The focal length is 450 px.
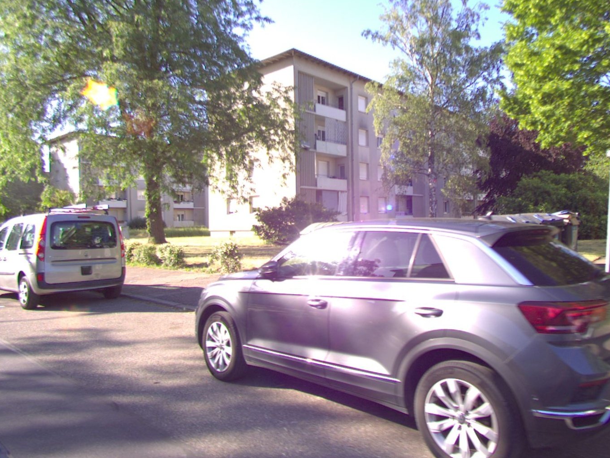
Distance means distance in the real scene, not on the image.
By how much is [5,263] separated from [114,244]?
7.02 feet

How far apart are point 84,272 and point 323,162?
2853cm

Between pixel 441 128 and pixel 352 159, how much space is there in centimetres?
1031

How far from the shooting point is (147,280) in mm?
12004

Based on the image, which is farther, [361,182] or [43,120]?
[361,182]

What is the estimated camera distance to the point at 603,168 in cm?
4810

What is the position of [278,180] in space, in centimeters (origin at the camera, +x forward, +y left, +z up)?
(3313, 187, 341)

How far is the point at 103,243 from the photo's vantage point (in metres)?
10.0

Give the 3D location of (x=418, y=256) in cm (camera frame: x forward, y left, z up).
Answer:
(301, -78, -18)

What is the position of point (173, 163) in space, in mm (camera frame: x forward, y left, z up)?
(19228, 5382, 2663)

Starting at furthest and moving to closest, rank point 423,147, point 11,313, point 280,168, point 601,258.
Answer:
1. point 280,168
2. point 423,147
3. point 11,313
4. point 601,258

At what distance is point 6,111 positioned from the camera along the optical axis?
20.8 metres

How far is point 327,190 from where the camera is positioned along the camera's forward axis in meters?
34.7

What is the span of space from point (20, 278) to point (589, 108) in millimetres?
11536

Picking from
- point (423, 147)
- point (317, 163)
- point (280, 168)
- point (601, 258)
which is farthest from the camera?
point (317, 163)

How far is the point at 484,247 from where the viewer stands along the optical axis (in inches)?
105

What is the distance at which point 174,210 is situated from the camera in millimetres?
70363

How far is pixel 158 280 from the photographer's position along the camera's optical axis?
11.9 metres

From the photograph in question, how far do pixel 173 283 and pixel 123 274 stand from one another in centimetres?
173

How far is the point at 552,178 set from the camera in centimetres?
2447

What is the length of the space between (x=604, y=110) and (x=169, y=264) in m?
12.7

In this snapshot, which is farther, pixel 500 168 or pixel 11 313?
pixel 500 168

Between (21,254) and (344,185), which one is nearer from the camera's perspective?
(21,254)
